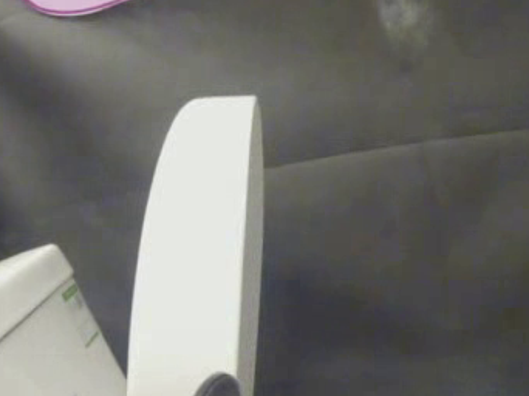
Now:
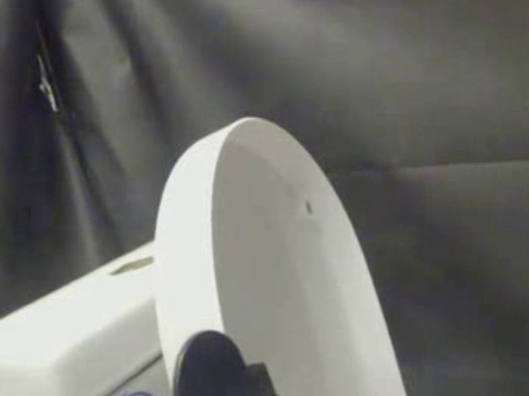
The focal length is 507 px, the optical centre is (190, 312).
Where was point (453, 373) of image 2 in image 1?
[287, 378]
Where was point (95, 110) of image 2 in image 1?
out of view
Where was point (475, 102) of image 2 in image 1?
[272, 105]
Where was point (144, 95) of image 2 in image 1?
out of view
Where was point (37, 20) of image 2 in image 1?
out of view
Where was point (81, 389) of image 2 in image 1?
out of view
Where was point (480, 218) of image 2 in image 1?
[289, 221]
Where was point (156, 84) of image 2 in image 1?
out of view
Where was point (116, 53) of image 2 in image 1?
out of view
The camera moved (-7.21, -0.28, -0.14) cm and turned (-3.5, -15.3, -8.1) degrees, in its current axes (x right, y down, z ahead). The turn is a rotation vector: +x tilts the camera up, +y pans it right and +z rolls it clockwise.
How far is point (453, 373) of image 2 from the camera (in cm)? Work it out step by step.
Match in image 1: (287, 378)
Lens distortion: too large to triangulate
Depth: about 74.4 cm
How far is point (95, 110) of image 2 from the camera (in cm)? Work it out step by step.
Match in image 1: out of view, so can't triangulate
Depth: about 67.9 cm
